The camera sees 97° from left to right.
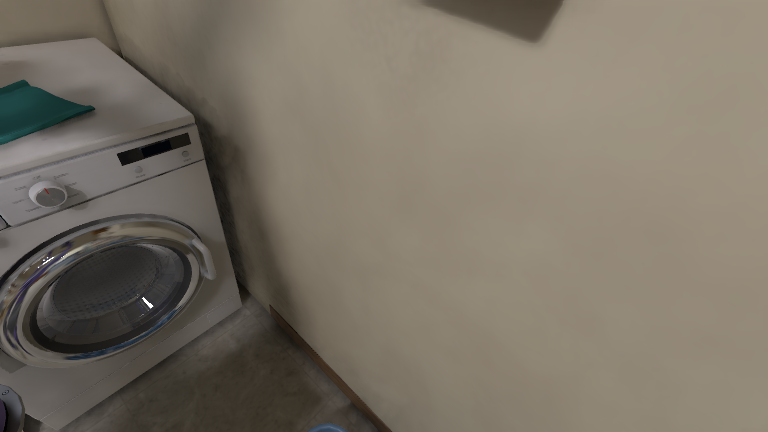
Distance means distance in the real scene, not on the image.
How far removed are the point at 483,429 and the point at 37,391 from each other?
1109 millimetres

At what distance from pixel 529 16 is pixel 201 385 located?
135.6 cm

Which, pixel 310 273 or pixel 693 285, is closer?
pixel 693 285

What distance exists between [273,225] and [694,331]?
0.864 meters

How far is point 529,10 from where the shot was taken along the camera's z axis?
31.5 centimetres

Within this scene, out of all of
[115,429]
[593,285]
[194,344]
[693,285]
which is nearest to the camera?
[693,285]

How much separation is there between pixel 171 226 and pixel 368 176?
1.999ft

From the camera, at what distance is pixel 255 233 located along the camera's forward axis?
3.491 feet

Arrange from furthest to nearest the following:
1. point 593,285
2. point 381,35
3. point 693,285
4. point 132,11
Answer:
1. point 132,11
2. point 381,35
3. point 593,285
4. point 693,285

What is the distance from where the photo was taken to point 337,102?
1.784 ft

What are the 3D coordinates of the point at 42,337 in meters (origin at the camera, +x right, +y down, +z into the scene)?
(-0.782, 0.278, 0.781)

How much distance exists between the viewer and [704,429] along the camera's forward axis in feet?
1.272

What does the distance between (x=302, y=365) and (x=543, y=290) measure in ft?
3.442

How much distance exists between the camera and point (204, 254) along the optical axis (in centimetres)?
94.1

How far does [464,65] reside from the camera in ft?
1.245

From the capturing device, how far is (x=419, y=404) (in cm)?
84.7

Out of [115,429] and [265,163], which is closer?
[265,163]

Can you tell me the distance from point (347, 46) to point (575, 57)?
29.6 centimetres

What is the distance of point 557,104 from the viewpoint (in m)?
0.335

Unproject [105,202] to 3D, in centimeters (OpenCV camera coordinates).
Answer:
(-61.6, -3.0, 75.4)

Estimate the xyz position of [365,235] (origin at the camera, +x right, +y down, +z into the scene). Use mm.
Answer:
(-36, 38, 664)

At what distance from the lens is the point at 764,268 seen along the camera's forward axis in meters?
0.288
